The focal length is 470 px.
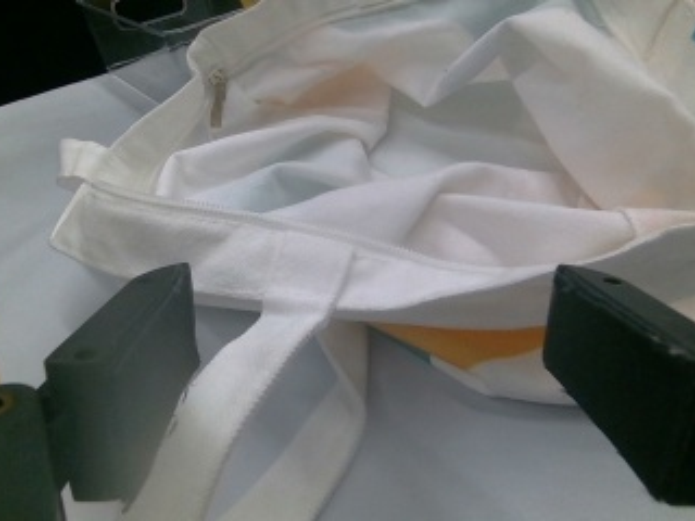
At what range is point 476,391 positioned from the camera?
18.3 centimetres

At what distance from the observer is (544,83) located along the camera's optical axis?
22.5cm

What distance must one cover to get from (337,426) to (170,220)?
99mm

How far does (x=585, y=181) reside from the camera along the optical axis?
0.676ft

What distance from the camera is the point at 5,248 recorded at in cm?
29.0

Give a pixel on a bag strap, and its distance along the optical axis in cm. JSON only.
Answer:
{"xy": [226, 391], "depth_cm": 9.7}

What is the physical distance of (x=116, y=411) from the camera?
6.5 cm

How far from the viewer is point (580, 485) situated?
0.154 m

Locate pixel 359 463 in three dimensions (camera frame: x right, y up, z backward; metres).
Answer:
(0.004, -0.072, -0.168)

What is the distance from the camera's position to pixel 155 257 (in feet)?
0.571

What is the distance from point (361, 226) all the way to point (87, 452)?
122 mm

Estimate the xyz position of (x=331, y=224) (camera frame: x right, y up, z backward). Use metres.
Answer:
(-0.006, 0.013, -0.172)

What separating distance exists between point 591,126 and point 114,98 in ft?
1.434

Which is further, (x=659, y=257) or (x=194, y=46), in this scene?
(x=194, y=46)

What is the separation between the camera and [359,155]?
273 mm

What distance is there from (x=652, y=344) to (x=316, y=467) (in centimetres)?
12.5

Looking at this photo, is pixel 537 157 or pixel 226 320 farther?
pixel 537 157

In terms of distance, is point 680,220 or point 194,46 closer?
point 680,220
